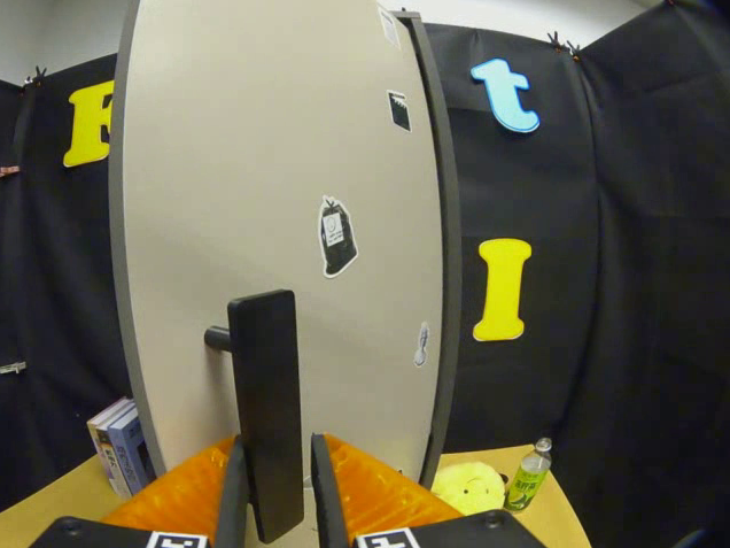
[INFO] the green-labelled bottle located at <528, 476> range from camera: 50.3 centimeters
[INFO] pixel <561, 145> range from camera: 98.2 centimeters
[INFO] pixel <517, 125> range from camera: 97.6 centimeters
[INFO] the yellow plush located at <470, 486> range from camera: 54.0 centimeters
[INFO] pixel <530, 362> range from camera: 103.1 centimeters
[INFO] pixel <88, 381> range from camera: 82.1 centimeters
